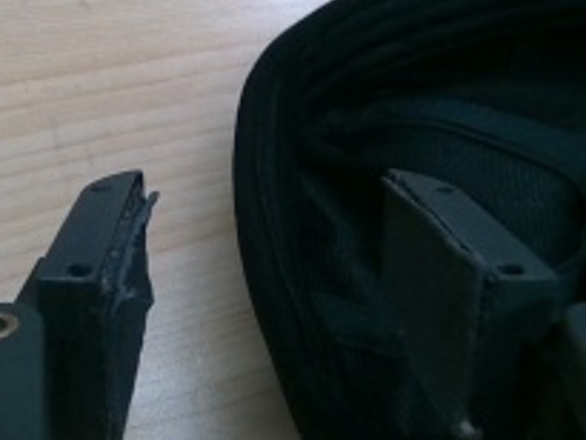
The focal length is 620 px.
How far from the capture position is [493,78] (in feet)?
0.72

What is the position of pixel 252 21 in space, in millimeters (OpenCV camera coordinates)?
(-16, -78, 241)

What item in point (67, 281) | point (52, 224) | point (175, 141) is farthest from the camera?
point (175, 141)

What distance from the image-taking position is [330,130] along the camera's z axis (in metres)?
0.20

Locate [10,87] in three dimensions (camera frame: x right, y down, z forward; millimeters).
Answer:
(-96, -45, 197)

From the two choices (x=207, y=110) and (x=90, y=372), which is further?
(x=207, y=110)

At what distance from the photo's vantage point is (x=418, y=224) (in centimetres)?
9.5

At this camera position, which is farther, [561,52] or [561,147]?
[561,52]

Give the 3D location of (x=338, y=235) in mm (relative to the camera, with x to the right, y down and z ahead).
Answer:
(12, 4, 175)

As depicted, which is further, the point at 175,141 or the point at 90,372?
the point at 175,141

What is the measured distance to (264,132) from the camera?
163 mm

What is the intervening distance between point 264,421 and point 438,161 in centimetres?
8.7

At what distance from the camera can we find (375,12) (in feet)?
0.68

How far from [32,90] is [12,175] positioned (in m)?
0.04

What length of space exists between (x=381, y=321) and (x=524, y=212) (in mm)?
50

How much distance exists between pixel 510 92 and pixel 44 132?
0.15 meters

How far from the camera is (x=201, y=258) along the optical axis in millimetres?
182

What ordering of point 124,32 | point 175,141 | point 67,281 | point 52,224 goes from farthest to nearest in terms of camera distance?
point 124,32
point 175,141
point 52,224
point 67,281

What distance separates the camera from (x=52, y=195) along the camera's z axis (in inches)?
7.09

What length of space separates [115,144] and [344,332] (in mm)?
95

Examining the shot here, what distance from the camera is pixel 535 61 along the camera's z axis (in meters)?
0.23

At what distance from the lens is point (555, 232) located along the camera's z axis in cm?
18.0

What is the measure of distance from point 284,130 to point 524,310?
0.11 meters
